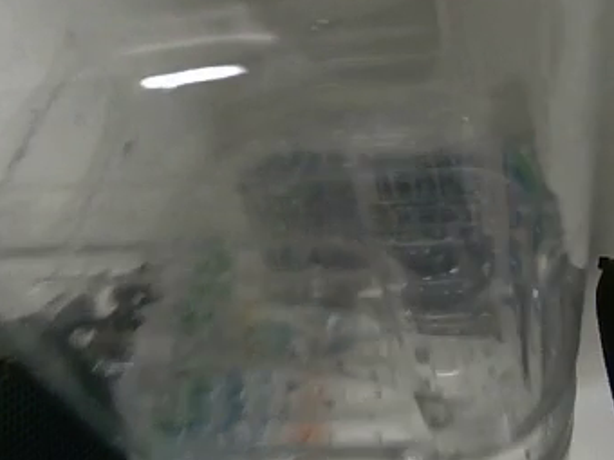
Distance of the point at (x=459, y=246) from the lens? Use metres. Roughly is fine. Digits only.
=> 0.13
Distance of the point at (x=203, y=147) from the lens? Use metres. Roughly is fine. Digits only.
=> 0.13
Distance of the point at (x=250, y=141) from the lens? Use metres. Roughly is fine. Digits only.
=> 0.13
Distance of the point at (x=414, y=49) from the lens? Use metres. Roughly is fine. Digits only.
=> 0.11
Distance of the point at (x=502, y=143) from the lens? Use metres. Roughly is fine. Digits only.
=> 0.12
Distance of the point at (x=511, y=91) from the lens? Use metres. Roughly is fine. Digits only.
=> 0.11
